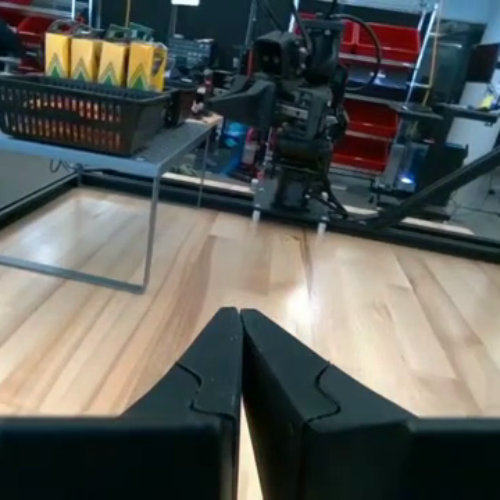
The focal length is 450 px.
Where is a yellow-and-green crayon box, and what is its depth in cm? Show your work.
Pixel: (147, 57)
Endpoints: (144, 89), (149, 43)
Apparent span = √((149 − 144)² + (89 − 43)²) = 46 px
Actual span ≈ 5.0 cm
Depth = focal length × actual span / apparent span = 450 × 5.0 / 46 = 48.9 cm
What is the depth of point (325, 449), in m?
0.053
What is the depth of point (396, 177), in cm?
378.5
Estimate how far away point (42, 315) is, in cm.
40.8
